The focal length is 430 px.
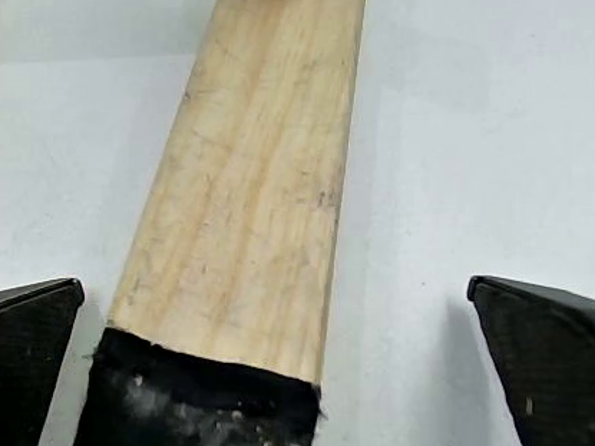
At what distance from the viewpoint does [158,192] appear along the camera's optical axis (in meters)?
0.097

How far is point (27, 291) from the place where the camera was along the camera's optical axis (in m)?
0.077

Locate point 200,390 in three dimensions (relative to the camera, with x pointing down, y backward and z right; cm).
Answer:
(3.0, -7.4, -1.7)

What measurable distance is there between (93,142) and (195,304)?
7.3 cm

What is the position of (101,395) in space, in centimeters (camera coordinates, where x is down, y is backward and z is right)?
(3.1, -7.6, -3.6)

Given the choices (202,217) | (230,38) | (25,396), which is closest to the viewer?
(25,396)

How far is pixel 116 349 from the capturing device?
0.079m

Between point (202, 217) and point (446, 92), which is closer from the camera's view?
point (202, 217)

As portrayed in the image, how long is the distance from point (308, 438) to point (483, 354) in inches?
2.00

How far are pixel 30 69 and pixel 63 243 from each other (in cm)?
6.5

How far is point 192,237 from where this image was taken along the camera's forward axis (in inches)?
3.57

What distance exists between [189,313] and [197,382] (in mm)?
13

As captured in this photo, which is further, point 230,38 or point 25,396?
point 230,38

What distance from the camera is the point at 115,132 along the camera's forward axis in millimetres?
131

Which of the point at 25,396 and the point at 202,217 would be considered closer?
the point at 25,396

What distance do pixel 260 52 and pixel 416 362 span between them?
87 mm

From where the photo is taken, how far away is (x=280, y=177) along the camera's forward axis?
99 mm

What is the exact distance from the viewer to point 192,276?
8.6 centimetres

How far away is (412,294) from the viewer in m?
0.107

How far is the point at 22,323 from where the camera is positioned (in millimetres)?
73

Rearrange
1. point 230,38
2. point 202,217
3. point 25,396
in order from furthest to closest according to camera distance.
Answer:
point 230,38 > point 202,217 > point 25,396

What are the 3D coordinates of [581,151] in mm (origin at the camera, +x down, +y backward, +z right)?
(-20, -129, 80)

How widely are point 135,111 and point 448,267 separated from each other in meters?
0.101
